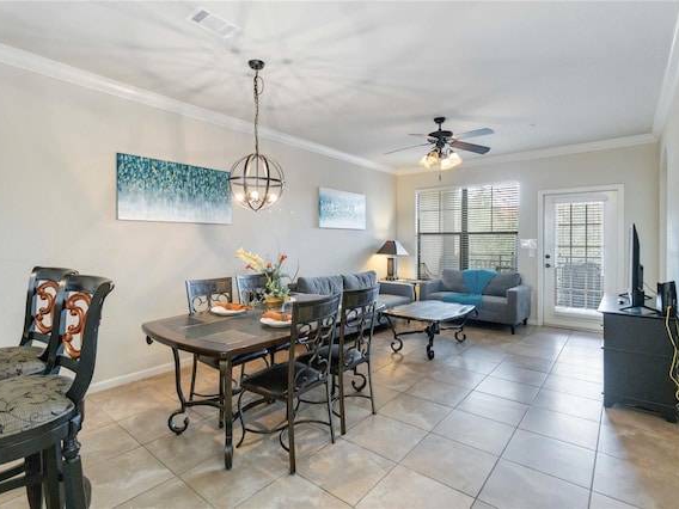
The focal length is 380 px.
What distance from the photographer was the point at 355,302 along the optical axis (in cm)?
255

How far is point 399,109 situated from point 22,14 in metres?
3.11

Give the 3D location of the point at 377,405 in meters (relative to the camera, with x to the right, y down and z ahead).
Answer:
(0.30, 1.20, 3.03)

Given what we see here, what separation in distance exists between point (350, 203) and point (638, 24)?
4.00m

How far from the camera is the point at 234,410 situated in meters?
2.87

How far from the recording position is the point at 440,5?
2280mm

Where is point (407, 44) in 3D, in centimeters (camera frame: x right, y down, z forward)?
(48, -149, 271)

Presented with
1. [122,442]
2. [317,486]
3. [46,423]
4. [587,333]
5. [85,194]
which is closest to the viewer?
[46,423]

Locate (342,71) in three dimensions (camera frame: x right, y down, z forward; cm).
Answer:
(2, -150, 310)

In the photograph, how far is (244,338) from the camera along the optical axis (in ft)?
7.39

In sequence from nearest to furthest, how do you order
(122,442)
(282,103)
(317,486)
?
(317,486) → (122,442) → (282,103)

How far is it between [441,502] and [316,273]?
375 cm

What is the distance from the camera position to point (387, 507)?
6.20 feet

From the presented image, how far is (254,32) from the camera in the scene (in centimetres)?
254

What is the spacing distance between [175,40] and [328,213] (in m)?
3.26

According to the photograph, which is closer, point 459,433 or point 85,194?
point 459,433

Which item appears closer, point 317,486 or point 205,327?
point 317,486

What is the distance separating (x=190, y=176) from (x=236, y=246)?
0.93m

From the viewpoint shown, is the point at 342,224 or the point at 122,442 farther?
the point at 342,224

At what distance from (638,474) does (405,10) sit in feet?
9.82

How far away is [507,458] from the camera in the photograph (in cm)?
232

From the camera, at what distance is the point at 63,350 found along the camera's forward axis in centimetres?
178

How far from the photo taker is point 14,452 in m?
1.19
